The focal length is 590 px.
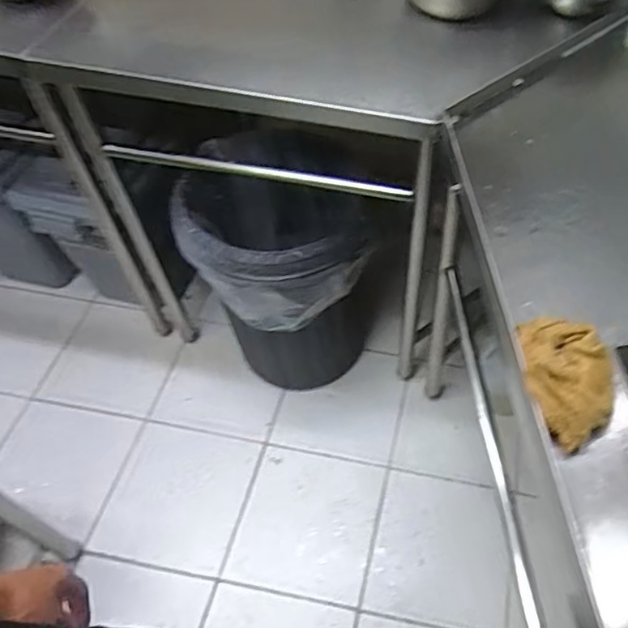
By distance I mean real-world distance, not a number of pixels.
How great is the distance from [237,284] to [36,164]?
56.5cm

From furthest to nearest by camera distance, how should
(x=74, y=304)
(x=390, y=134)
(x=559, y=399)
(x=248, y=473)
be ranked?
(x=74, y=304)
(x=248, y=473)
(x=390, y=134)
(x=559, y=399)

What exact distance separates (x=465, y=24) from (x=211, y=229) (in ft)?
1.926

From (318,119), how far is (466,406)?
0.839 meters

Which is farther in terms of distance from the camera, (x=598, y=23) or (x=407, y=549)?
(x=407, y=549)

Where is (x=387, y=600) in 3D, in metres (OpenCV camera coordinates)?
(0.165, 0.593, 1.265)

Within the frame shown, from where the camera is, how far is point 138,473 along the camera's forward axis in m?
1.473

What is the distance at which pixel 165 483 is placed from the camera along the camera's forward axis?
1.454m

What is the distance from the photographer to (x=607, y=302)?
0.603 meters

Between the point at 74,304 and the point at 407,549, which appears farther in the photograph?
the point at 74,304

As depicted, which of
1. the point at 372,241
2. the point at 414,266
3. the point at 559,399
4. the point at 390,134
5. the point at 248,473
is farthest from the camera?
the point at 248,473

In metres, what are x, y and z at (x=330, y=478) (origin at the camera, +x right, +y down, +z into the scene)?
(0.050, 0.377, 1.410)

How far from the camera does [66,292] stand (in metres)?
1.747

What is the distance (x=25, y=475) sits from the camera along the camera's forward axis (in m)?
1.493

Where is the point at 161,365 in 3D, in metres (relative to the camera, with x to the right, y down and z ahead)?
(-0.367, 0.125, 1.593)

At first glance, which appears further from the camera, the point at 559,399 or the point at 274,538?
the point at 274,538

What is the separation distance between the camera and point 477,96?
818mm

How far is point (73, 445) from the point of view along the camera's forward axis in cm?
152.3

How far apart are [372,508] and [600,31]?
3.556 ft

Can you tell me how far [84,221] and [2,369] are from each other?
50.5 cm

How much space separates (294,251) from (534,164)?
18.36 inches

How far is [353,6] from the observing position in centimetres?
107.3

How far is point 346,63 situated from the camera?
0.995m
